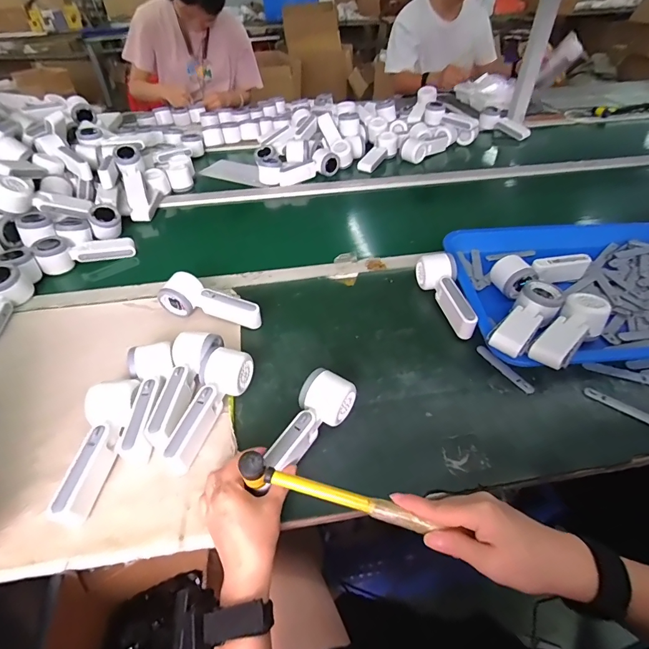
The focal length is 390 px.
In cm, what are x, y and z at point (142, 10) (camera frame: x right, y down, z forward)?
(-68.5, -118.3, 145.8)

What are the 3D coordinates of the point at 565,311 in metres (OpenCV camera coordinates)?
(0.350, -0.019, 0.562)

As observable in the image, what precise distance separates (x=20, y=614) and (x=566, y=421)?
0.786 m

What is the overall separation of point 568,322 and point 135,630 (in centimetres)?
102.3

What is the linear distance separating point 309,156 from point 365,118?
31.8 cm

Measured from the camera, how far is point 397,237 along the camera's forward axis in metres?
1.873

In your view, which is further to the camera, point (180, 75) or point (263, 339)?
point (180, 75)

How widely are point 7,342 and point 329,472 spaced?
54.5cm

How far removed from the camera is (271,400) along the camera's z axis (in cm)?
53.0

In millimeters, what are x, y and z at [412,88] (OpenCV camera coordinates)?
(387, -1042, 1709)

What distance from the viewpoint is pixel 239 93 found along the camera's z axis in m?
1.641

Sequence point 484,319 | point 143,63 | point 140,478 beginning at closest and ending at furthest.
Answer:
point 140,478, point 484,319, point 143,63

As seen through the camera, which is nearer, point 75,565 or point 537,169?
point 75,565

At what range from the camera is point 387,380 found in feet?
1.794

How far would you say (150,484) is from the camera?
0.446m

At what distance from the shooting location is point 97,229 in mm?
795

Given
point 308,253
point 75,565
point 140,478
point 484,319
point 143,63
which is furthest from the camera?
point 143,63

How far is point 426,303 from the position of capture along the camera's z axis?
0.664 m

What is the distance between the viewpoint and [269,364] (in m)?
0.572

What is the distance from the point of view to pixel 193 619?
33.8 centimetres

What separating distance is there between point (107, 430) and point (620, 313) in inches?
29.73

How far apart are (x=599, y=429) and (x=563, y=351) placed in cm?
10.6

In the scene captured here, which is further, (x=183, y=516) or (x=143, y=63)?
(x=143, y=63)
